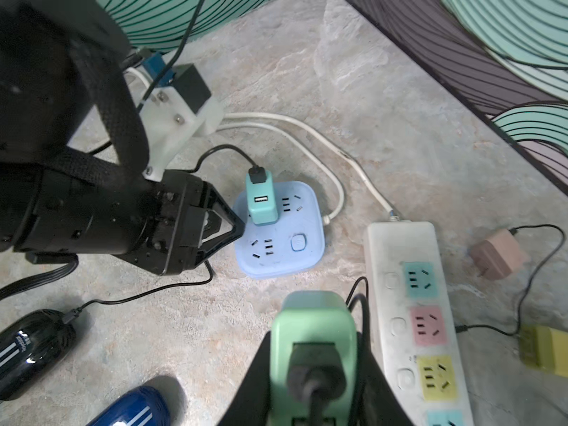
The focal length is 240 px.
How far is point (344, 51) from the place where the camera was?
39.3cm

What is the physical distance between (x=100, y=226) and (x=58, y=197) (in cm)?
2.4

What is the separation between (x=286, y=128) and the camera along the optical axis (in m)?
0.338

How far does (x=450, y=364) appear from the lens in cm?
21.7

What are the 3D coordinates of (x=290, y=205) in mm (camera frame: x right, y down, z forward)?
(10, -9, 270)

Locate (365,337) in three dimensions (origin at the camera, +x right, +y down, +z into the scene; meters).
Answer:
(0.031, 0.043, 0.087)

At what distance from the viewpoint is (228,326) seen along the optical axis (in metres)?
0.259

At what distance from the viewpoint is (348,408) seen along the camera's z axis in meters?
0.068

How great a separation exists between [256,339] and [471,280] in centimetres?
26.0

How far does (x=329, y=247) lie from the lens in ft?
0.925

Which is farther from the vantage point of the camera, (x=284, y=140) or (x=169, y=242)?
(x=284, y=140)

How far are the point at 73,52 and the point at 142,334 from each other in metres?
0.253

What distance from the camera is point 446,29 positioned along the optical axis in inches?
13.72

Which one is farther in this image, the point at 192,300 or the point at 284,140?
the point at 284,140

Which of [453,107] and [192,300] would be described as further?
[453,107]

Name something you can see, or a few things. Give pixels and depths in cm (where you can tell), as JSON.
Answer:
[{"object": "blue socket block", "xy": [295, 263], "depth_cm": 25.0}, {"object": "corded black shaver", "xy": [18, 354]}, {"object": "teal charger", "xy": [261, 201], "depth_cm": 22.4}, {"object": "green charger", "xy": [312, 316], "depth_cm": 7.2}, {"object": "bench", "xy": [367, 93], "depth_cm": 36.3}]

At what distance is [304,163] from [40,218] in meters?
0.248

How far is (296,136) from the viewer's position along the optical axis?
33.1 centimetres
